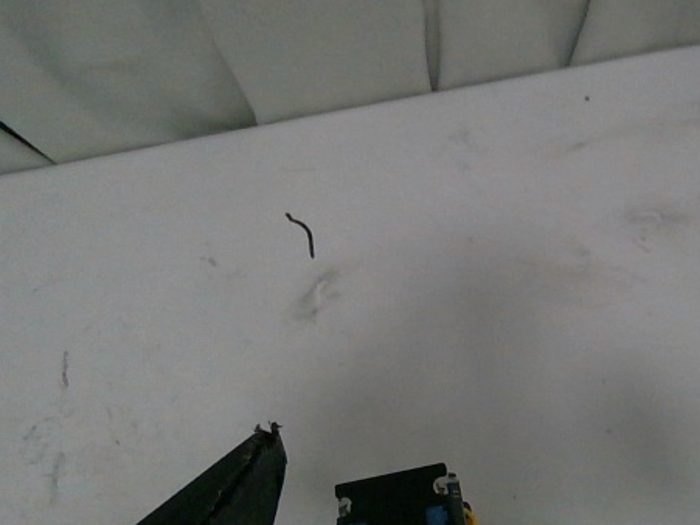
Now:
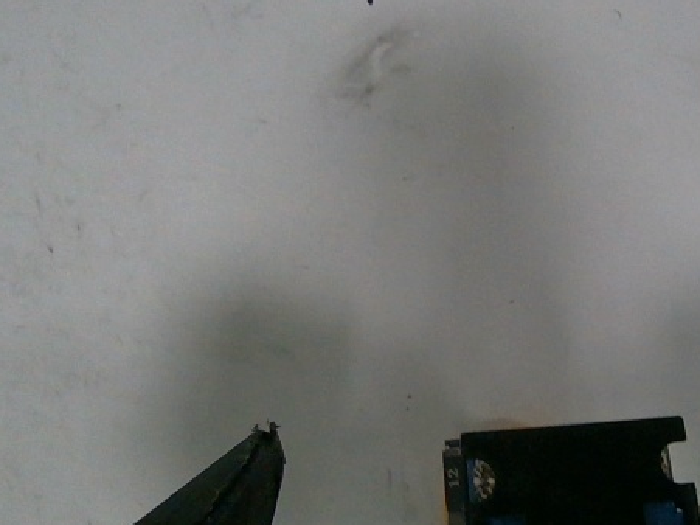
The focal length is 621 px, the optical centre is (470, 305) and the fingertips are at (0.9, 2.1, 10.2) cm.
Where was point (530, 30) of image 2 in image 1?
[415, 258]
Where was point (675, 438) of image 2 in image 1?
[441, 475]
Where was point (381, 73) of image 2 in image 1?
[321, 300]
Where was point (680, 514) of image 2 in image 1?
[446, 511]
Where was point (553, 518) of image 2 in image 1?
[382, 521]
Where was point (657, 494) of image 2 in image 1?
[433, 503]
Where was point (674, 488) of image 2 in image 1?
[441, 499]
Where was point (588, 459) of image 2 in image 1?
[398, 490]
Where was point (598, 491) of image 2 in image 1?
[404, 505]
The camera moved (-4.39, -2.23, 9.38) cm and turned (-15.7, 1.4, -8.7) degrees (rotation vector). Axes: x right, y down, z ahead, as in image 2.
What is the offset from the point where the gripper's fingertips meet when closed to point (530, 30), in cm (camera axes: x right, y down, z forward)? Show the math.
In image 1: (415, 258)
Lens distortion: small
Corrected for the turn = (415, 258) rotated by (15.7, -1.4, 8.7) degrees = (417, 69)
Parallax in x = 417 − 530 = -113 px
Pixels from centre = 417 − 470 = -53 px
Depth = (focal length × move right − pixels from centre × move ahead) ÷ parallax = (621 × (-4.39) − (-53) × 9.38) ÷ (-113) = (-2726.19 − (-497.14)) ÷ (-113) = -2229.05 ÷ (-113) = 19.7 cm
Right of the camera = (x − centre x) × depth ÷ focal length = (530 − 470) × 19.7 ÷ 621 = 1.9 cm
Down from the camera = (y − centre y) × depth ÷ focal length = (30 − 305) × 19.7 ÷ 621 = -8.7 cm
Offset = (right, down, depth) − fingertips = (1.9, -8.7, 19.7) − (0.9, 2.1, 10.2) = (1.0, -10.8, 9.5) cm
Would the fingertips close on that exact spot? no
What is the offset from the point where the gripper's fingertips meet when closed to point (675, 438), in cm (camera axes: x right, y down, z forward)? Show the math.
In image 1: (441, 475)
Lens distortion: small
Corrected for the turn = (441, 475) rotated by (15.7, -1.4, 8.7) degrees = (415, 294)
Parallax in x = 415 − 675 = -260 px
Pixels from centre = 415 − 470 = -55 px
Depth = (focal length × move right − pixels from centre × move ahead) ÷ parallax = (621 × (-4.39) − (-55) × 9.38) ÷ (-260) = (-2726.19 − (-515.9)) ÷ (-260) = -2210.29 ÷ (-260) = 8.5 cm
Right of the camera = (x − centre x) × depth ÷ focal length = (675 − 470) × 8.5 ÷ 621 = 2.8 cm
Down from the camera = (y − centre y) × depth ÷ focal length = (438 − 305) × 8.5 ÷ 621 = 1.8 cm
Offset = (right, down, depth) − fingertips = (2.8, 1.8, 8.5) − (0.9, 2.1, 10.2) = (1.9, -0.3, -1.7) cm
Would the fingertips close on that exact spot? maybe
